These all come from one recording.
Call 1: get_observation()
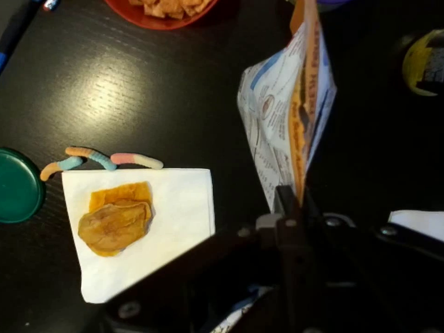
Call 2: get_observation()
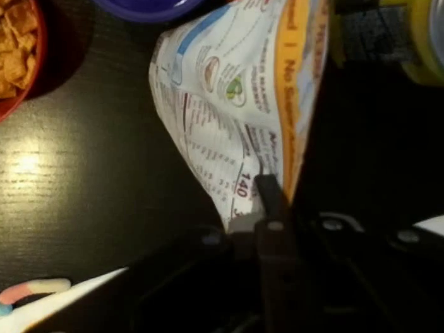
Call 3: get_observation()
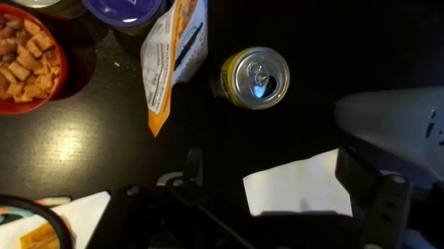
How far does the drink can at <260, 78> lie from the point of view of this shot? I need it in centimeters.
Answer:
22.6 cm from the camera.
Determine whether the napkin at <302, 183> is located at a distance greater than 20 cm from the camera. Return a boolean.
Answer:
true
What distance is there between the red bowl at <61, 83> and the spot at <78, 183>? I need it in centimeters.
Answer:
About 14.3 cm.
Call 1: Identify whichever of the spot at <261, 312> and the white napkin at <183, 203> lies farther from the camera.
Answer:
Farther: the white napkin at <183, 203>
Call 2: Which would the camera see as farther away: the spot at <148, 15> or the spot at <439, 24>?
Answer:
the spot at <148, 15>
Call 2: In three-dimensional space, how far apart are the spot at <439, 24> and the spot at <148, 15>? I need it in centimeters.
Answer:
Close to 14.0 cm.
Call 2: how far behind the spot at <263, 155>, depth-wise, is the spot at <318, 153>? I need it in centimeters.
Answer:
Approximately 17.0 cm.
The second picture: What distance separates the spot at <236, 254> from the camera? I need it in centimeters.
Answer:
About 12.4 cm from the camera.
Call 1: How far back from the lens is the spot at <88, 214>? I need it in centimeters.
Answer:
I'd estimate 37.3 cm.
